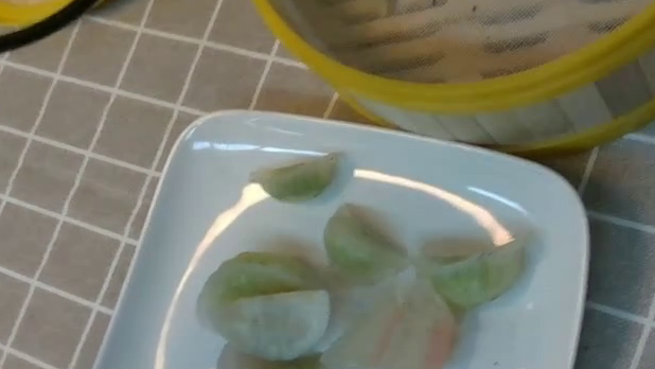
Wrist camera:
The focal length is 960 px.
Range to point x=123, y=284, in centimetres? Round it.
53

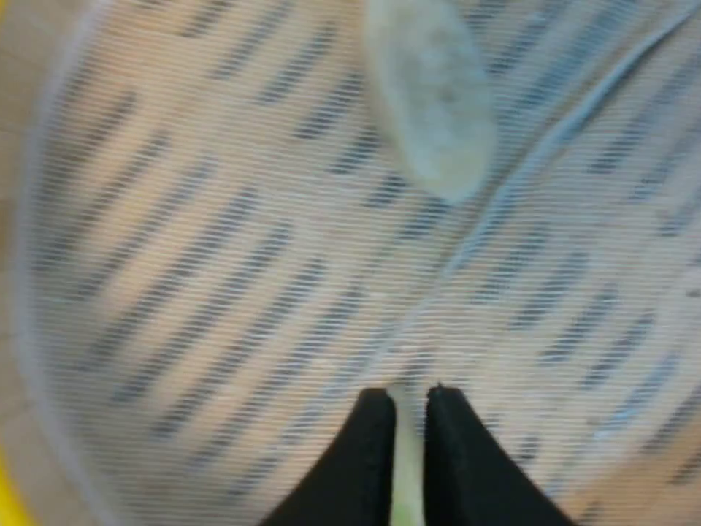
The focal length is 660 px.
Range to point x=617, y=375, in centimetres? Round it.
18

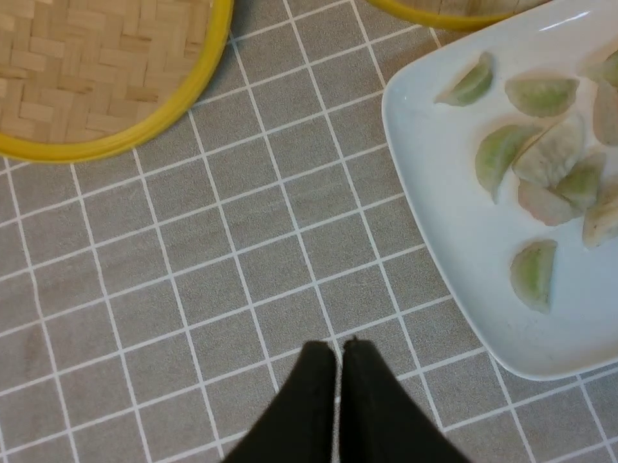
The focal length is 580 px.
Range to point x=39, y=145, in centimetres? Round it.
43

